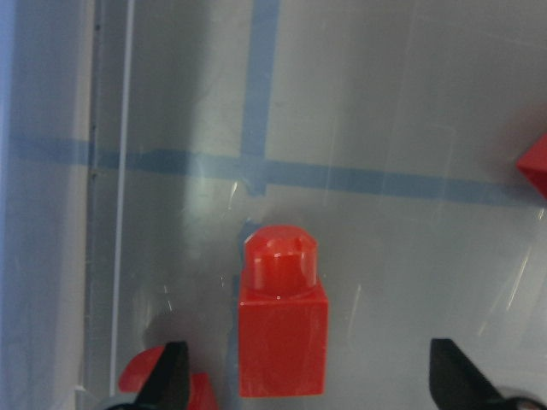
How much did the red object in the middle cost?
The photo can't tell.
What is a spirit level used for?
Checking whether a surface is level.
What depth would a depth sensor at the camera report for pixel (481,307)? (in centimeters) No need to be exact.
18 centimetres
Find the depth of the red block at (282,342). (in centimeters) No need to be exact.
13 centimetres
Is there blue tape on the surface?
Yes, there is blue tape on it.
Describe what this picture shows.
A view from a gripper's camera shows several red objects on a greyish surface marked with crossing lines of blue tape, with dark gripper tips at the bottom edge.
